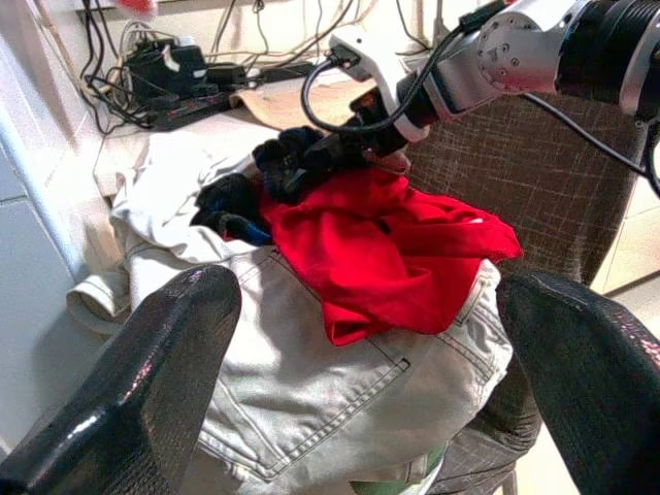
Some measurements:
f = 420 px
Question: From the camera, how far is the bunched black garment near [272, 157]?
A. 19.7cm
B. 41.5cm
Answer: B

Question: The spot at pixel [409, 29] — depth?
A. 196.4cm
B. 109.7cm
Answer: B

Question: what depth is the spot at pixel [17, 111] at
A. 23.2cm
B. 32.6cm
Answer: B

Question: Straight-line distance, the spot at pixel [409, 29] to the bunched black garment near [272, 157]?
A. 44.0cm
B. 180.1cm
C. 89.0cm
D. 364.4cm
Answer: C

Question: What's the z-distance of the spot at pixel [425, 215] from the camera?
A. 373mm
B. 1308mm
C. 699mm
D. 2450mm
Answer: A

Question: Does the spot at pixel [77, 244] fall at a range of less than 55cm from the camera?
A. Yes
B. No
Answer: A

